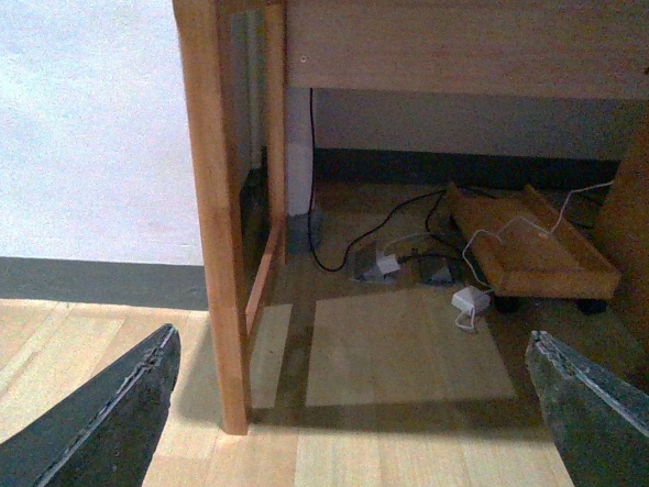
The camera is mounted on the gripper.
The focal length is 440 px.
1. What's the range from the camera to the surface at 84,20 (millimetres)? Answer in JSON.
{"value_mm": 590}
2. Of the two, the surface at 78,375 and the surface at 290,302, which one is farther back? Answer in JSON.
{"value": "surface at 290,302"}
3. How far is the surface at 36,400 from me, looking through this camera (millimetres)? Answer in JSON.
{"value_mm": 684}
4. Farther one, the surface at 386,285 or the surface at 629,401? Answer in JSON.
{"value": "surface at 386,285"}
5. From this vantage point, how far off is the surface at 56,473 (millimetres)? Answer in JSON.
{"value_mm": 59}
6. How far apart, point to point, are the surface at 78,375 and the surface at 84,20 (millimetres)? Answer in JSON.
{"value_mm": 560}
7. distance from the surface at 36,400 to the surface at 386,285 (millimetres)? Answer in JSON.
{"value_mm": 689}
